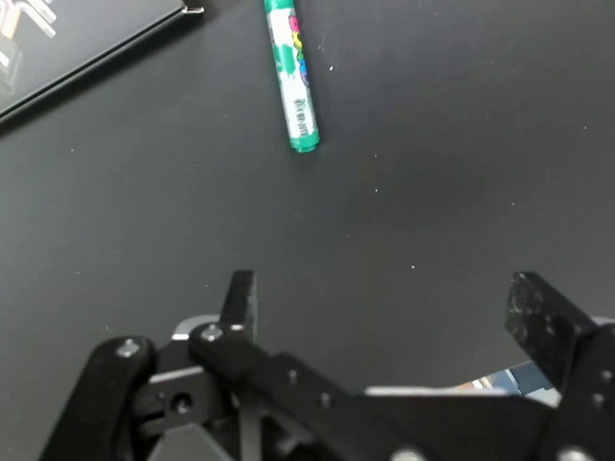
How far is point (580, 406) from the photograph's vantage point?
0.08 metres

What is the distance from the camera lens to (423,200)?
1.108 ft

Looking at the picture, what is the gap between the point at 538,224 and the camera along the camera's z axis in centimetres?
33.9

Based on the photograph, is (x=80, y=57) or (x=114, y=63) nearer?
(x=80, y=57)

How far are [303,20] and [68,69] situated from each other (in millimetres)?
146

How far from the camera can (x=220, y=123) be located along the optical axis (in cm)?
32.5

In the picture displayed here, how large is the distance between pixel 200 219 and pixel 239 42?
0.437ft

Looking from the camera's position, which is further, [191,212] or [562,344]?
[191,212]

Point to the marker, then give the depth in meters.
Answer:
[292,77], 0.289 meters

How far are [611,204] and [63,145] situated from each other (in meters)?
0.39

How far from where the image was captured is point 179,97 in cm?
31.9

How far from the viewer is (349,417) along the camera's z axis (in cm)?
7.9

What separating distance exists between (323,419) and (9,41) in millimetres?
306

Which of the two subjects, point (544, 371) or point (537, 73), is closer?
point (544, 371)

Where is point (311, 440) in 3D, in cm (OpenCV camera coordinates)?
(0.1, 3.5, 7.9)

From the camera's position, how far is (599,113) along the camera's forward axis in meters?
0.30

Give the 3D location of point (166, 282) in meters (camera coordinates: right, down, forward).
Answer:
(-0.119, 0.043, 0.392)

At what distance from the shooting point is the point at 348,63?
30.0cm
